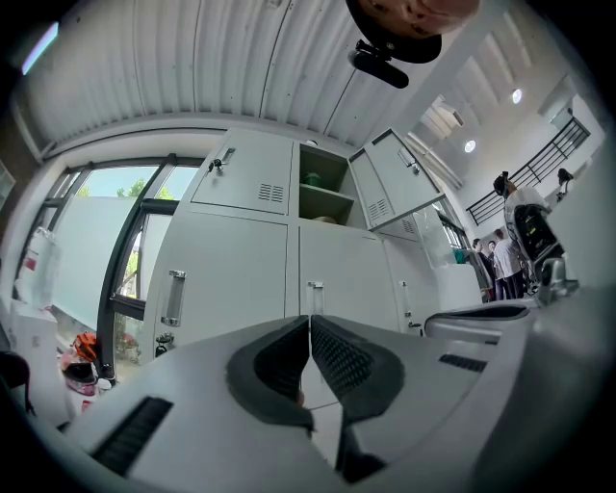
<question>Identify whichever of the point at 435,187 and the point at 345,128 lies farther from the camera.</question>
<answer>point at 345,128</answer>
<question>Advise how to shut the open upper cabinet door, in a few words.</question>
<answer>Push it gently by its front</answer>
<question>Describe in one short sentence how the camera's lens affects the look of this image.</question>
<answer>The wide-angle lens bends straight lines and leaves the corners dark.</answer>
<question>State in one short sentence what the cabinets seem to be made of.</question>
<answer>The cabinets seem to be made of painted metal.</answer>
<question>How much farther from the viewer is the locker door seen at 342,274 than the point at 204,264 in cm?</question>
<answer>9.3</answer>
